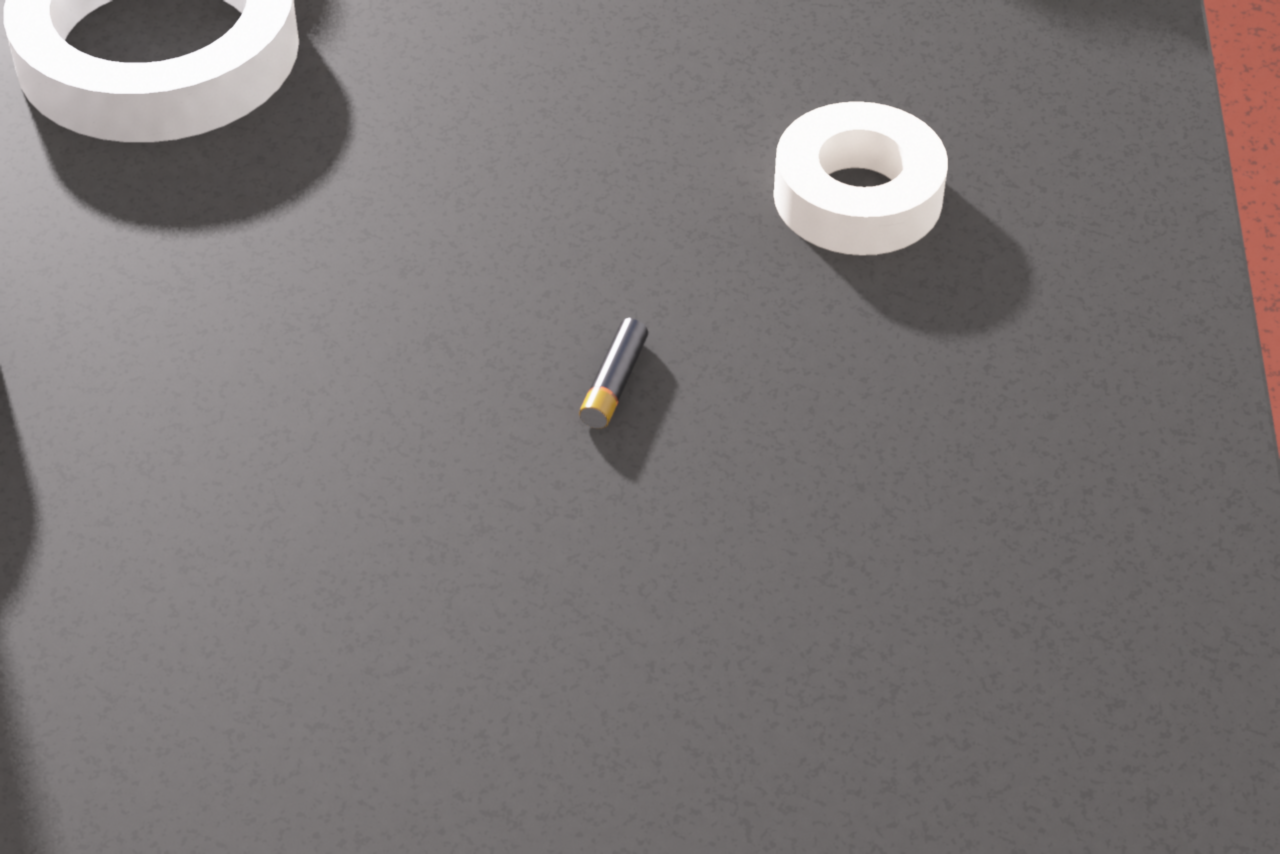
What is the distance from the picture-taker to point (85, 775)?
712 mm

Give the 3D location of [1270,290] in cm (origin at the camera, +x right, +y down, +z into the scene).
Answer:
(56.7, -12.3, 214.7)

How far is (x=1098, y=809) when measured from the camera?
2.315ft

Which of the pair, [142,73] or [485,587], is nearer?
[485,587]

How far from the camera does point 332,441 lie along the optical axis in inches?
31.54

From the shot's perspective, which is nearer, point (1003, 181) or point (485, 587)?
point (485, 587)

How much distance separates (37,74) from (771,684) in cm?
37.5

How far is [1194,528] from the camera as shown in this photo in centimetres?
77.7

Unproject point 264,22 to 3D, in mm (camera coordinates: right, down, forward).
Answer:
(-143, -154, 911)

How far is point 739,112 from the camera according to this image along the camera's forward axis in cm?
91.4

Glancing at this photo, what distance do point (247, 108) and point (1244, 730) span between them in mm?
437

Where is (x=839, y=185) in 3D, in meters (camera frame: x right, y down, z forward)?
(0.072, -0.087, 0.858)

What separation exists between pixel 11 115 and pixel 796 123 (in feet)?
0.981

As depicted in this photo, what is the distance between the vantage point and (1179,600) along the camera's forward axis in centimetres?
75.8

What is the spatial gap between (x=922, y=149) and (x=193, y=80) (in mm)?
271

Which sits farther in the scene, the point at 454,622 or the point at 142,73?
the point at 142,73

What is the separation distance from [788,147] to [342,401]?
7.51 inches

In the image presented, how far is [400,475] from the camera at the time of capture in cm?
79.1

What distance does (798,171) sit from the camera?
0.863 m

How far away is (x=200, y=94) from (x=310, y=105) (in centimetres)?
4.5

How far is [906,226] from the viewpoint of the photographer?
85.7cm
